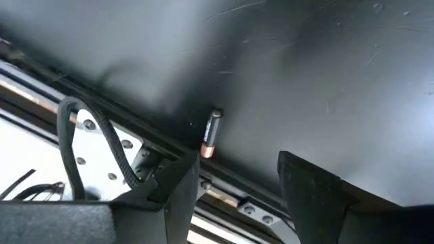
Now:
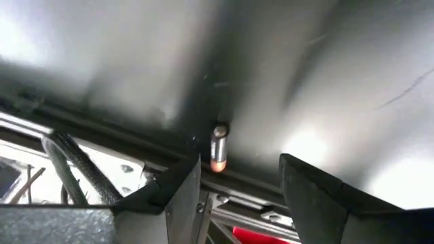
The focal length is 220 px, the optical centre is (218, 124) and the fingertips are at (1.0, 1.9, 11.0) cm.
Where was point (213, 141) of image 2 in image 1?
[209, 122]
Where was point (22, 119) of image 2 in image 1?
[46, 85]
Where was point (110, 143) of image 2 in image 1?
[118, 118]
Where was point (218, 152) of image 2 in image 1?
[210, 135]
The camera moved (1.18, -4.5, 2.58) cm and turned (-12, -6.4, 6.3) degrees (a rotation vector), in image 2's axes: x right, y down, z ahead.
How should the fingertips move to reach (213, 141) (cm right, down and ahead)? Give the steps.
Match in image 1: (209, 122)
Lens distortion: small
Without the rotation = (209, 122) rotated by (12, 6.4, -6.3) degrees = (231, 75)
Disparity in y = 75 - 141 = -66 px
Pixels from centre = 75 - 124 = -49 px
Depth = (focal length * move down - pixels from centre * move ahead) / disparity = (220 * (-4.5) - (-49) * 2.58) / (-66) = (-990 - (-126.42)) / (-66) = -863.58 / (-66) = 13.1 cm
Right of the camera = (x - centre x) * depth / focal length = (213 - 218) * 13.1 / 220 = -0.3 cm
Down from the camera = (y - centre y) * depth / focal length = (141 - 124) * 13.1 / 220 = 1.0 cm
Offset = (right, down, depth) - fingertips = (-0.3, 1.0, 13.1) - (1.0, 1.9, 11.0) = (-1.3, -0.9, 2.1) cm
Is that point where the fingertips would close? no
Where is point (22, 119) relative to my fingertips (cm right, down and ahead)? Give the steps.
Match in image 1: (46, 85)
Lens distortion: small
Without the rotation = (46, 85) rotated by (12, 6.4, -6.3) degrees = (70, 58)
Disparity in y = 58 - 119 = -61 px
Pixels from centre = 58 - 124 = -66 px
Depth = (focal length * move down - pixels from centre * move ahead) / disparity = (220 * (-4.5) - (-66) * 2.58) / (-61) = (-990 - (-170.28)) / (-61) = -819.72 / (-61) = 13.4 cm
Right of the camera ≈ -12.2 cm
Down from the camera ≈ -0.3 cm
Offset = (right, down, depth) - fingertips = (-12.2, -0.3, 13.4) - (1.0, 1.9, 11.0) = (-13.2, -2.2, 2.4) cm
Is that point where the fingertips would close? no
